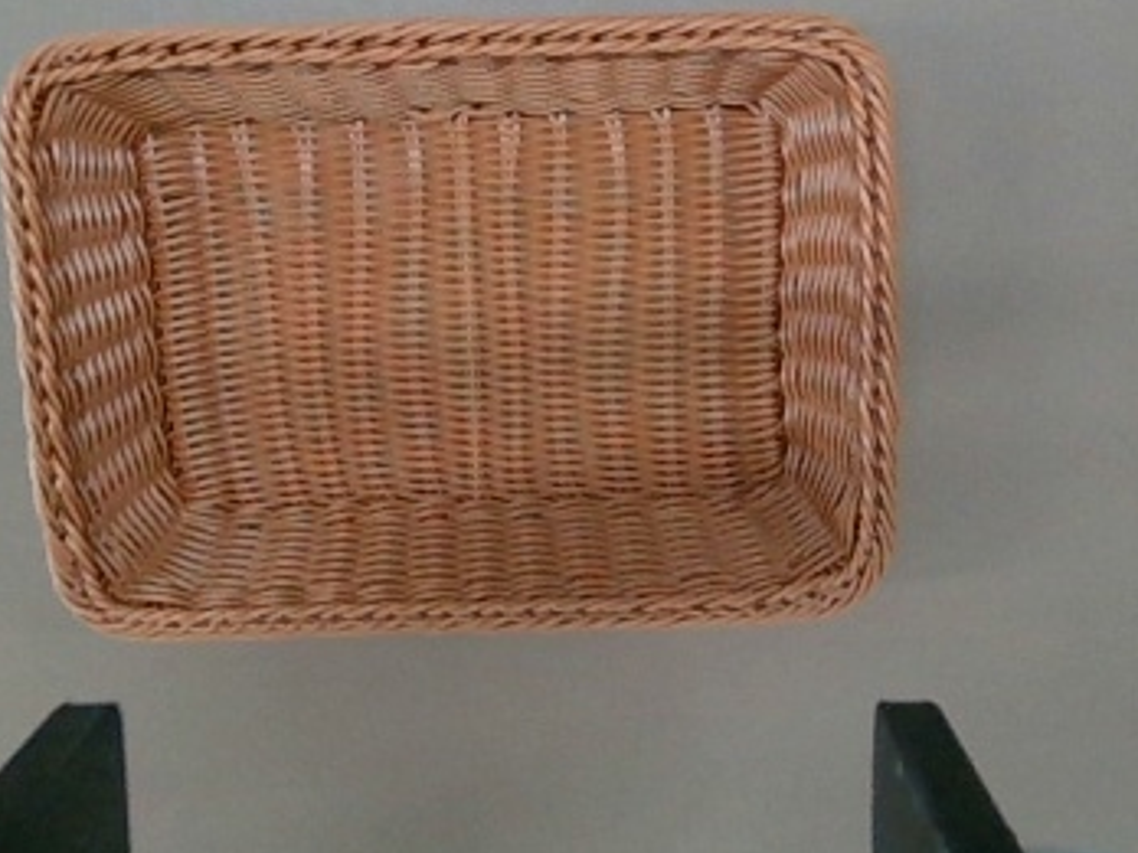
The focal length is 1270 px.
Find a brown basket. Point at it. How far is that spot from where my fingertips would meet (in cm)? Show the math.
Where the fingertips would meet: pixel (503, 731), depth ≈ 16.4 cm
Brown basket: pixel (430, 321), depth ≈ 54.9 cm
Ahead = object depth − fingertip depth = 54.9 − 16.4 = 38.5 cm
Right of the fingertips ≈ -5.6 cm
Down from the fingertips ≈ -3.2 cm
Straight-line distance = √(ahead² + right² + down²) = √(38.5² + (-5.6)² + (-3.2)²) = 39.0 cm
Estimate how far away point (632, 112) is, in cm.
53.6
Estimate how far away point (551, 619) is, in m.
0.513
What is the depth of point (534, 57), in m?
0.482
